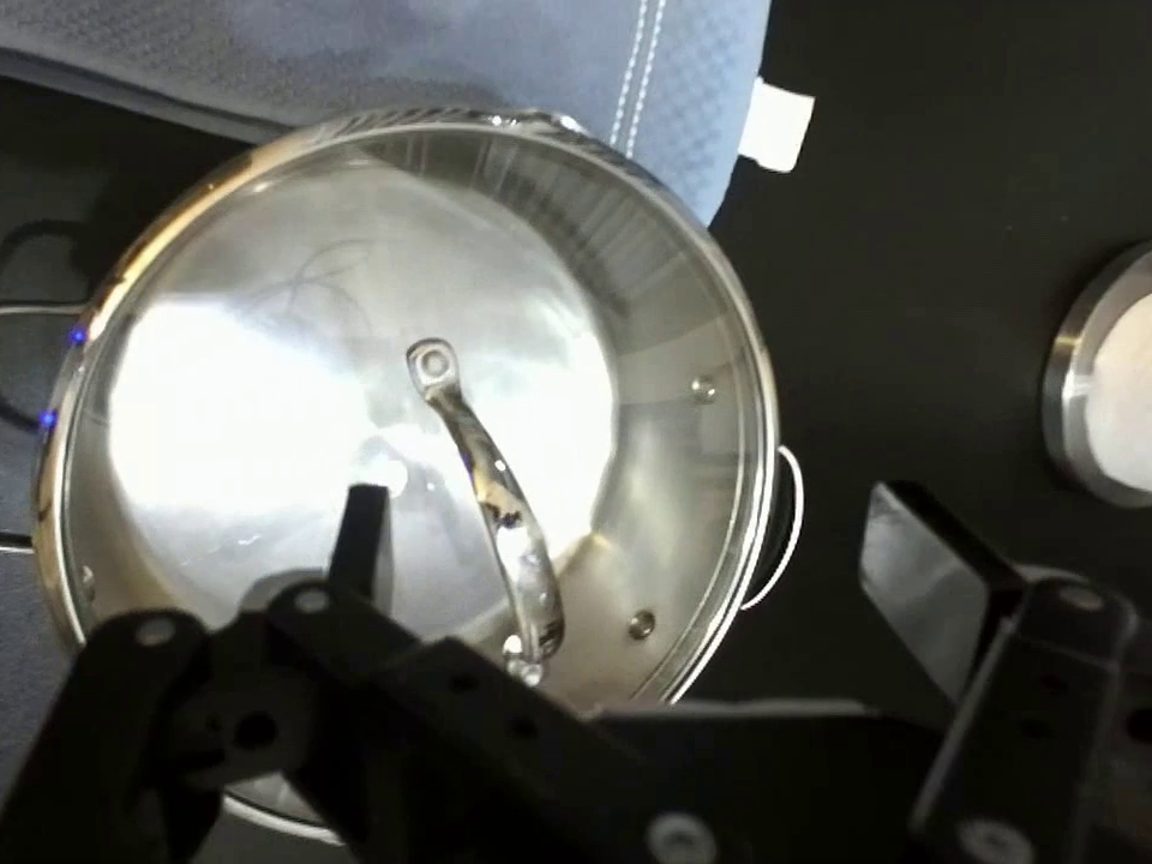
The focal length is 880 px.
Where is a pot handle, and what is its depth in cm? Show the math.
Position in the image: (526, 565)
Edge pixels: (438, 338), (545, 661)
Span in the image = √((545 - 438)² + (661 - 338)²) = 340 px
Actual span ≈ 9.9 cm
Distance = focal length · actual span / span in the image = 880 · 9.9 / 340 = 25.6 cm
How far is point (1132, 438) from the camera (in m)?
0.495
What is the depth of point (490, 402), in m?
0.408
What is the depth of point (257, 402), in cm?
37.7
